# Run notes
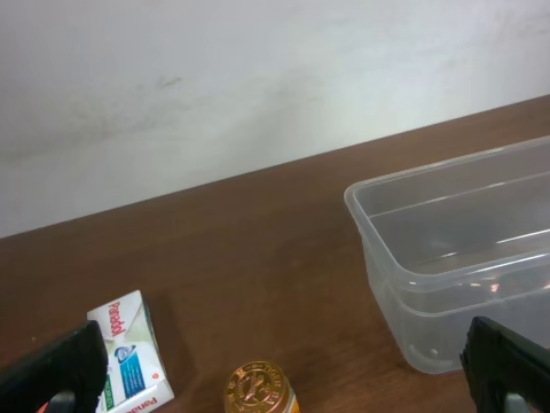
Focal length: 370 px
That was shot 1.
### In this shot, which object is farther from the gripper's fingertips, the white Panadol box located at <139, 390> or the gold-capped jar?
The white Panadol box

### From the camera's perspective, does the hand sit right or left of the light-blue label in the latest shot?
Right

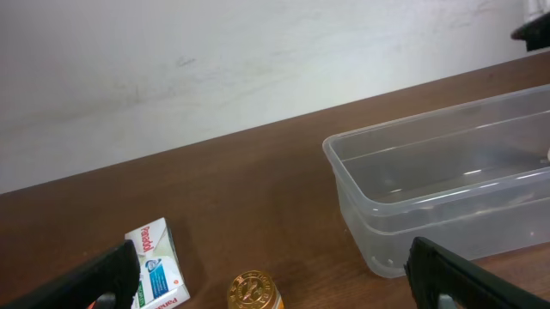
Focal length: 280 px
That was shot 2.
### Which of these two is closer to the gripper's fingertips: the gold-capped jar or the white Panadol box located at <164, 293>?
The gold-capped jar

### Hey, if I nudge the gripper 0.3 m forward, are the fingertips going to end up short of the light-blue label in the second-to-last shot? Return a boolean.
False

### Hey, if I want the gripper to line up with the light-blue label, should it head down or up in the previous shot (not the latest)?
Down

